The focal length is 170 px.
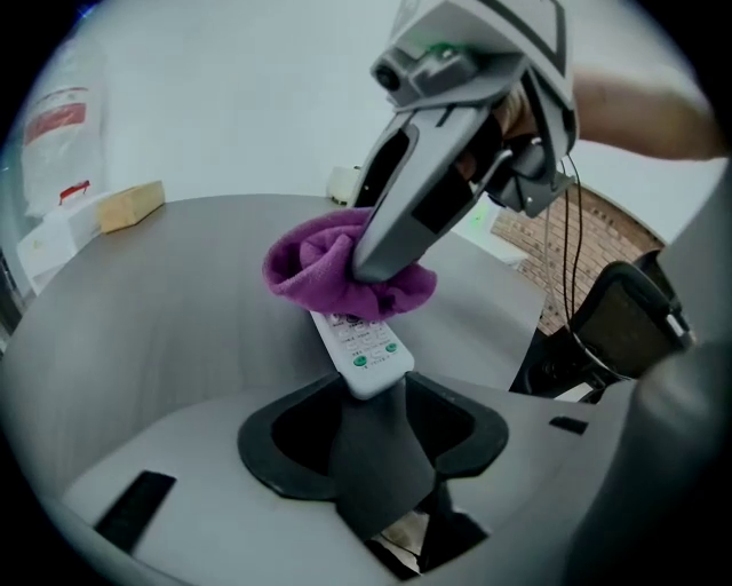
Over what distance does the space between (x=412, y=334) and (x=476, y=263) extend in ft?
1.17

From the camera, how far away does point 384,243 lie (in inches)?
3.79

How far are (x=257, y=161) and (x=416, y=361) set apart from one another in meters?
0.75

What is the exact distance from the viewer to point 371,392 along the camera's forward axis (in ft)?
0.28

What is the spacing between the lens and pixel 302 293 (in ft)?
0.34

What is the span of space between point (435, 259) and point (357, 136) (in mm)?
632

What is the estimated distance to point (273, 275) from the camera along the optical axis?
10.4cm

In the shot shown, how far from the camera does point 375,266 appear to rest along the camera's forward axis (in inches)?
4.17

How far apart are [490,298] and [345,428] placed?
29.4cm

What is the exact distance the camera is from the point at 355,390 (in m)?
0.09

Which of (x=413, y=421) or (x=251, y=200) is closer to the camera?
(x=413, y=421)

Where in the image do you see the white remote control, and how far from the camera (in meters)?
(365,349), 0.087 meters

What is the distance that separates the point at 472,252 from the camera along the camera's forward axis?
1.641 feet

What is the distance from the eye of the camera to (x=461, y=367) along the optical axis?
0.449 feet

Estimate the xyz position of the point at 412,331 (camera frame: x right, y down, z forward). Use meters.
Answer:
(0.041, 0.041, 0.163)

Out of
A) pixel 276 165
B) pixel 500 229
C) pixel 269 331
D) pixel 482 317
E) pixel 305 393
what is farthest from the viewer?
pixel 500 229

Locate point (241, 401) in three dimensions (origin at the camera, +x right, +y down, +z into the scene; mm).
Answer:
(-77, 67, 79)

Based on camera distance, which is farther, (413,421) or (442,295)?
(442,295)
